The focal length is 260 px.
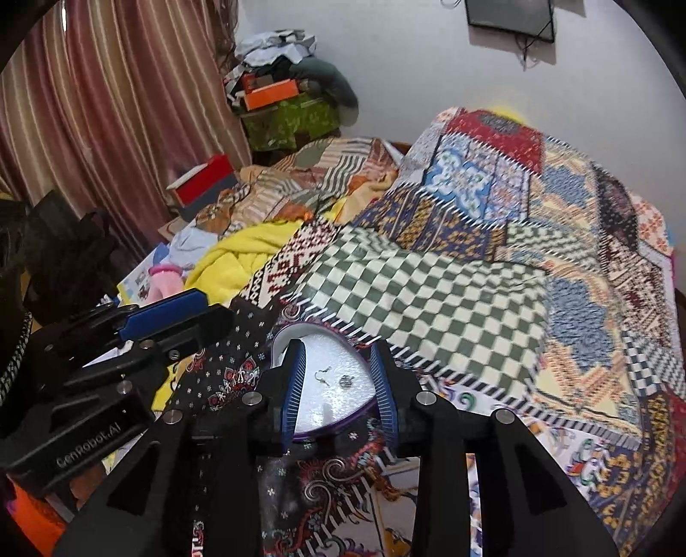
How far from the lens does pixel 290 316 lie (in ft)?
0.847

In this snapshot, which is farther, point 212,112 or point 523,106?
point 212,112

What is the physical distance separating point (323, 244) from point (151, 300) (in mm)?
491

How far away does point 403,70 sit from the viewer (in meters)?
1.016

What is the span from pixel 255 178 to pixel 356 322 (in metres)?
0.749

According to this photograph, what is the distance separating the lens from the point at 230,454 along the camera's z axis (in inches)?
2.13

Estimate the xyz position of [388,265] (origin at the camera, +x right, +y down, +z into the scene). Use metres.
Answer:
(0.055, -0.018, 0.267)

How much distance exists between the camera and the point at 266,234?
0.413m

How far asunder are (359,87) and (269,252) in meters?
1.392

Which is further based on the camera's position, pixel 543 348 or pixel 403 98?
pixel 403 98

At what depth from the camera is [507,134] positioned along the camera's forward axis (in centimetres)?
43.4

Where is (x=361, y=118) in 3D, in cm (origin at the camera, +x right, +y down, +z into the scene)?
(16.8, -102.3, 141.2)

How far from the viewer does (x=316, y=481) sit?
0.163 meters

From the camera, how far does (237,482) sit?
46 millimetres

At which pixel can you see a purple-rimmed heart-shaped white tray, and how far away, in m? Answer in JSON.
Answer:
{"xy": [330, 399], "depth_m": 0.191}

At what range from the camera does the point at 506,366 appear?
0.173 meters

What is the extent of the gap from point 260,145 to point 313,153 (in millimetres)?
700

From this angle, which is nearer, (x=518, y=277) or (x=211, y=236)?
(x=518, y=277)
